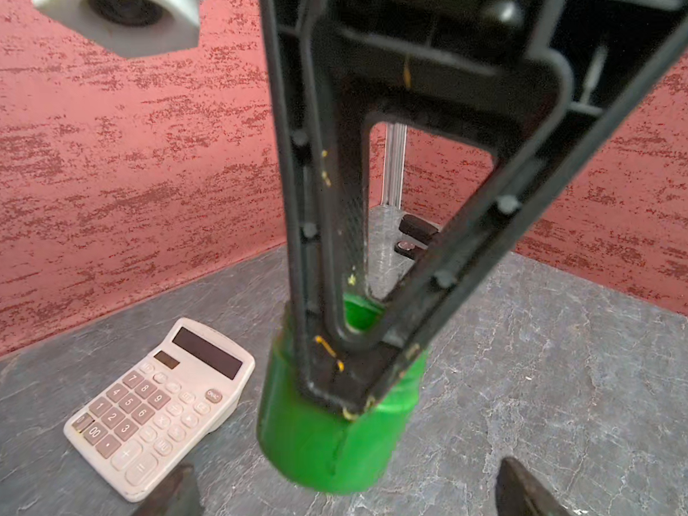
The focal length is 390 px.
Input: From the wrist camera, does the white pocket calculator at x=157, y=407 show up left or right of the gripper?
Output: Left
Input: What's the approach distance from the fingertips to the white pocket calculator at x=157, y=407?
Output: 0.200 m
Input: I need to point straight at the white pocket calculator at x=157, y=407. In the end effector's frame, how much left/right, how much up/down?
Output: 0.176 m to the left; 0.188 m down
